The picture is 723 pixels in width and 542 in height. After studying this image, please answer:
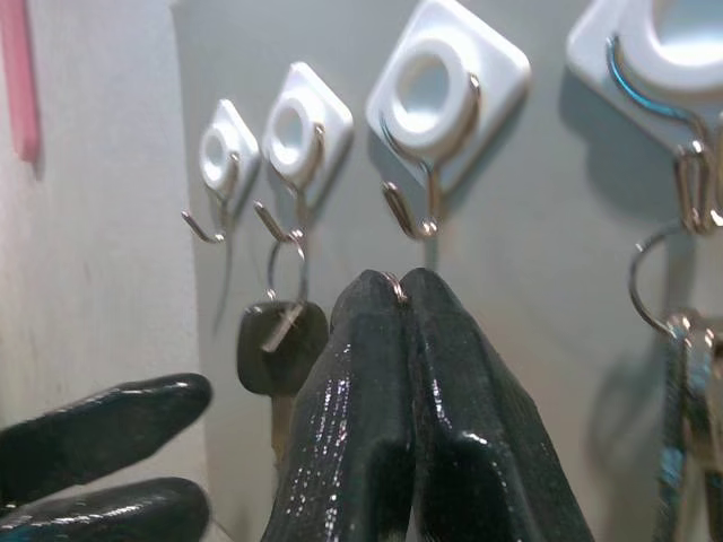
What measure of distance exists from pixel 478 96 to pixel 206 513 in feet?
0.409

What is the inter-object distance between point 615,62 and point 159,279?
0.900 feet

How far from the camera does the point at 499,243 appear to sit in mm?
118

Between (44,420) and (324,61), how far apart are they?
160mm

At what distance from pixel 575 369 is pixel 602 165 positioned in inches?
1.80

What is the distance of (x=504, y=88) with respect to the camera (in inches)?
4.31

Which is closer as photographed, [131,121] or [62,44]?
[131,121]

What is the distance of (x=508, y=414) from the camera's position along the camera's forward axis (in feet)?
0.198

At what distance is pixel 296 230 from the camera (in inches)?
7.02

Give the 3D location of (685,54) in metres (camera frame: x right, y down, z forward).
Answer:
(0.056, -0.036, 0.079)

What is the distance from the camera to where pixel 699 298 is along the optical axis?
0.278ft

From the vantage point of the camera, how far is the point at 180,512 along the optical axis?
112 mm

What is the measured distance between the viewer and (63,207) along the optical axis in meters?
0.492

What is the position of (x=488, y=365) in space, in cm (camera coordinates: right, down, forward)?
(1.8, 1.5, 6.6)

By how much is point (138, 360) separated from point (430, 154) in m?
0.299

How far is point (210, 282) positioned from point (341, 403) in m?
0.184

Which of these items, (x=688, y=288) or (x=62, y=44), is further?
(x=62, y=44)

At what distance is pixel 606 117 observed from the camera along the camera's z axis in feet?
0.317

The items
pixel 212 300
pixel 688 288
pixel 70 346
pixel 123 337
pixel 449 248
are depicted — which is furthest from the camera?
pixel 70 346

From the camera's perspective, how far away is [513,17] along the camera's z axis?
0.111 meters

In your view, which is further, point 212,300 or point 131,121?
point 131,121

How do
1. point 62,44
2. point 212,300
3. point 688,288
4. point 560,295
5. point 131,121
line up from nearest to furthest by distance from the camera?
point 688,288, point 560,295, point 212,300, point 131,121, point 62,44

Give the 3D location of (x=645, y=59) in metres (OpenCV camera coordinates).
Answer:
(0.051, -0.037, 0.083)
